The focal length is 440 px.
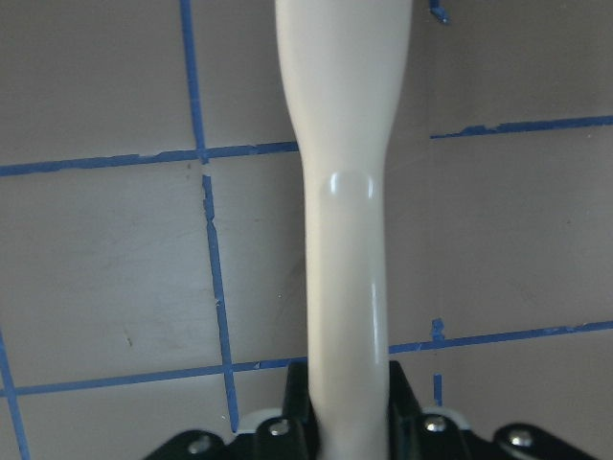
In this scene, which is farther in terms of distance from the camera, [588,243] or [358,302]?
[588,243]

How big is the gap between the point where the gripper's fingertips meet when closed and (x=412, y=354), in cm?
37.8

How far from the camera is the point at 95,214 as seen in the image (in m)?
0.458

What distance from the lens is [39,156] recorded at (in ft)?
1.455

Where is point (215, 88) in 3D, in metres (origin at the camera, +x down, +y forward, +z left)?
(-0.143, 0.443, 0.093)

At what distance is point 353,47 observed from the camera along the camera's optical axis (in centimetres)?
12.0

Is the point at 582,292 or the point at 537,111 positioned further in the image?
the point at 582,292

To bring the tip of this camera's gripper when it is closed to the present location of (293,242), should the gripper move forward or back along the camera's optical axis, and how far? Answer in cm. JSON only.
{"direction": "forward", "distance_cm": 31.9}

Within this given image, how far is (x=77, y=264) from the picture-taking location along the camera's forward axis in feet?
1.533

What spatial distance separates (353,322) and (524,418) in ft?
1.726

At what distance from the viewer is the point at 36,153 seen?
0.443 metres

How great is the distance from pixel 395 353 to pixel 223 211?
25.2 centimetres

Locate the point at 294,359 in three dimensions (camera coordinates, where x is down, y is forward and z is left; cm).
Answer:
(14.6, 50.5, 1.7)

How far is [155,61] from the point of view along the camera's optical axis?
0.434m

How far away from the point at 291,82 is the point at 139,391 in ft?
1.545

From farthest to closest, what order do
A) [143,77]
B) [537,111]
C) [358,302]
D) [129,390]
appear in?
[129,390] → [537,111] → [143,77] → [358,302]

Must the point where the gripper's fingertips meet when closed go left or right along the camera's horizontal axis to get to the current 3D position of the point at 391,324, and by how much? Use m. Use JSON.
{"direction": "right", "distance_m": 0.081}

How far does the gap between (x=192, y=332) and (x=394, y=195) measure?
0.870 ft

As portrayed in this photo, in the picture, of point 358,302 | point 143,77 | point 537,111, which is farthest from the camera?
point 537,111

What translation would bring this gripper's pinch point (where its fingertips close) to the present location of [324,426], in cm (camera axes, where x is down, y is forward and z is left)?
(-0.3, -3.6, 0.8)

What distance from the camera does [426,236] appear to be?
487 mm

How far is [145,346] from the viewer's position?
1.606 feet

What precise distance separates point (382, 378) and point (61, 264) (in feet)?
1.447

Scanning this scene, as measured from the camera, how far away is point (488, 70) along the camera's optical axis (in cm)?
45.7

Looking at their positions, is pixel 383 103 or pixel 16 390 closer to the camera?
pixel 383 103

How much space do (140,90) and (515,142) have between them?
39.1 centimetres

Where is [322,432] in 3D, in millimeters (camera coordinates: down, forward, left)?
(56, 125, -4)
